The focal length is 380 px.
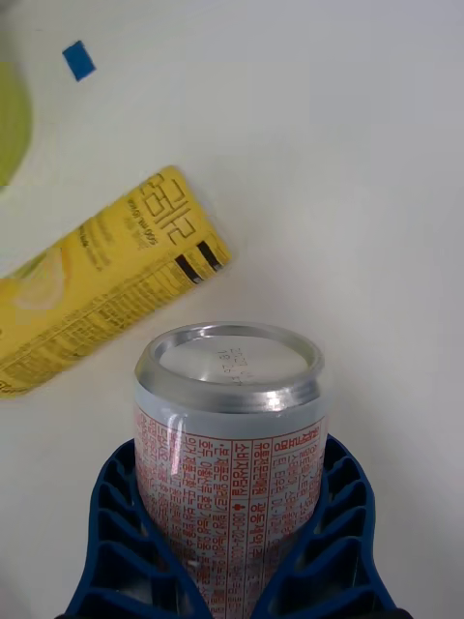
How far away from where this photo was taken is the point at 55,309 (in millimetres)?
193

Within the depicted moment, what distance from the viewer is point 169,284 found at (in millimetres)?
203

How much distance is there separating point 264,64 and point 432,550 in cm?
31.8

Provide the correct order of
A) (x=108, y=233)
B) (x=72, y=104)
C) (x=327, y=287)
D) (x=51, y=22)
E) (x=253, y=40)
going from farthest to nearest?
(x=51, y=22), (x=72, y=104), (x=253, y=40), (x=327, y=287), (x=108, y=233)

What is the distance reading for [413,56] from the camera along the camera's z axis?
0.807 feet

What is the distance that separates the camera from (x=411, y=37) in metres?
0.25

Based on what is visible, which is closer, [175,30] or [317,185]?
[317,185]

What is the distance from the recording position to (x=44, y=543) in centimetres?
23.1

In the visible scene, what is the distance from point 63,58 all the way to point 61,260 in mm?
224

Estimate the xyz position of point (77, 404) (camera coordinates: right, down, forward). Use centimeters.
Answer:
(-9.9, 6.1, 24.5)

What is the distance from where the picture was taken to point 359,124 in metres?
0.24

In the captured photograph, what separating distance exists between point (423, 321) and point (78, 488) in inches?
9.03

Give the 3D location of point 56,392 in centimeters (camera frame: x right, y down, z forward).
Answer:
(-11.6, 5.4, 25.0)

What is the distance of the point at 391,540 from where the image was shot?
194 millimetres

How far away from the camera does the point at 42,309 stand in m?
0.19

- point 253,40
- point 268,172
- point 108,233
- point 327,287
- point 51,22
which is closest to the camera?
point 108,233

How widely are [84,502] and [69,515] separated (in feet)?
0.04

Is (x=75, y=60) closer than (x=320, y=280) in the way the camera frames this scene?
No

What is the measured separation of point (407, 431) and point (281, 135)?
200 millimetres

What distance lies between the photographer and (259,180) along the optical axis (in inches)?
9.89

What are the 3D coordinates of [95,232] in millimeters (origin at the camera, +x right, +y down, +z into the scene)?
(-69, -40, 193)

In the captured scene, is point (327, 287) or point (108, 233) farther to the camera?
point (327, 287)

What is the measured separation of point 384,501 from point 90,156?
299 millimetres
